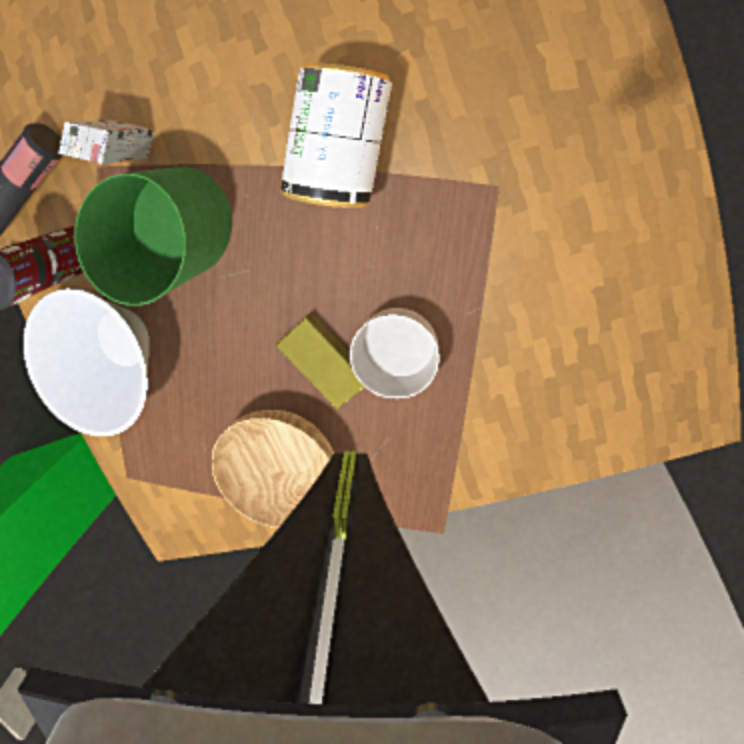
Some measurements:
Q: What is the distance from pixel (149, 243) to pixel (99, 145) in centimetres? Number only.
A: 13
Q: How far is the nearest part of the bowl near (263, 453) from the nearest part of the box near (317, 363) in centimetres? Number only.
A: 3
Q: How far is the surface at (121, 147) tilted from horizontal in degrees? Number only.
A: 90
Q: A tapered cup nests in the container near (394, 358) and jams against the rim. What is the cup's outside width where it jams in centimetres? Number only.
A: 8
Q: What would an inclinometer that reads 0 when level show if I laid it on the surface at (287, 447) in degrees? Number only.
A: 0
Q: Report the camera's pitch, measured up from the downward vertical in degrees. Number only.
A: 24
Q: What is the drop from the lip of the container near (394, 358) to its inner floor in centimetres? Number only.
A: 4
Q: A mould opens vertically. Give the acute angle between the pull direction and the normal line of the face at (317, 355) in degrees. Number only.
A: 0
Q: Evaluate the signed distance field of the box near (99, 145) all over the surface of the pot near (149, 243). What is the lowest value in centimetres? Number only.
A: 2
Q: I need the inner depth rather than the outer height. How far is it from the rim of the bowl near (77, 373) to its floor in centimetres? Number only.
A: 8
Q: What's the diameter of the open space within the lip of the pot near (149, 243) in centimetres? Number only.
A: 11
